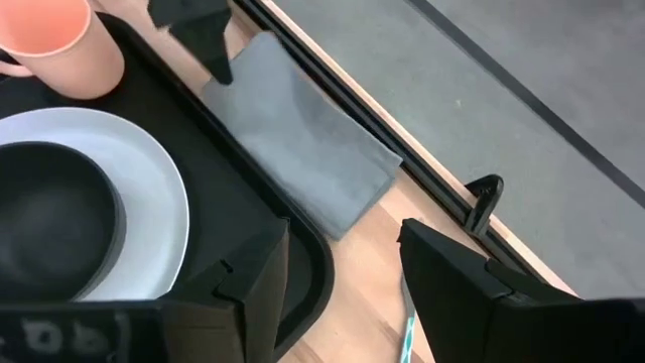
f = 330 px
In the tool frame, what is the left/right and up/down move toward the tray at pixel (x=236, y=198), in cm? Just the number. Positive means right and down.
-10.5, 9.1
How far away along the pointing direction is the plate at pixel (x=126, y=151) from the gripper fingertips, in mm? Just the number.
247
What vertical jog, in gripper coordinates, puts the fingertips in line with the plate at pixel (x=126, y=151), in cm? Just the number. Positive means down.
4.0
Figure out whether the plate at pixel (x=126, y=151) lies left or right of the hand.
left
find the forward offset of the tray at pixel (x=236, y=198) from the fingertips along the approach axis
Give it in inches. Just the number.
9.5
